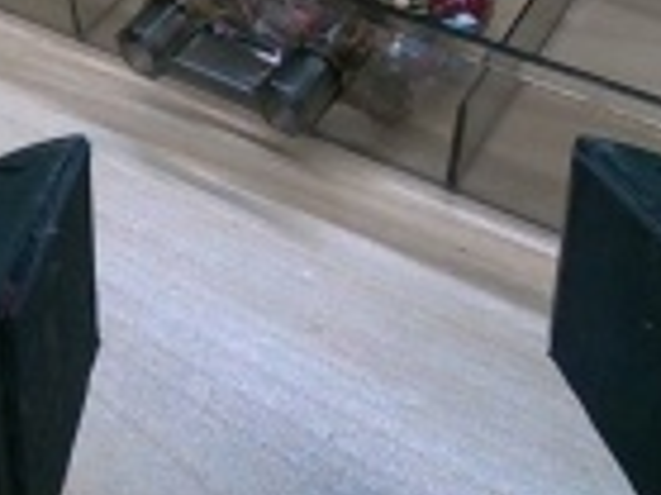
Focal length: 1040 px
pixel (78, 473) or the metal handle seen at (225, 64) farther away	The metal handle seen at (225, 64).
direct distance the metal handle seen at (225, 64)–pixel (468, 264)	4.7 cm.
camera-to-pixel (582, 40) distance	18.2 cm.
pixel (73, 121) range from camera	16.8 cm.
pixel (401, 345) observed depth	14.2 cm.
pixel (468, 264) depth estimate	15.1 cm.
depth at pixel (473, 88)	14.1 cm.
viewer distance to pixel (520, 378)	14.0 cm.
